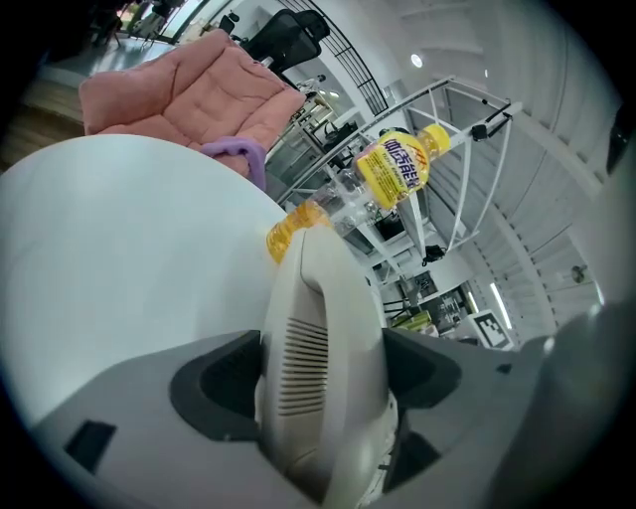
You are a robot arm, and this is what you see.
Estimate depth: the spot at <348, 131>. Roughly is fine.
224 cm
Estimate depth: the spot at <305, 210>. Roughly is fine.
15 cm
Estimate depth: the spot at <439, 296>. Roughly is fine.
420 cm
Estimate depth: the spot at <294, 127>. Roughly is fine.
104 cm
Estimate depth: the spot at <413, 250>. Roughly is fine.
469 cm
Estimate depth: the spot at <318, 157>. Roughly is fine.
120 cm
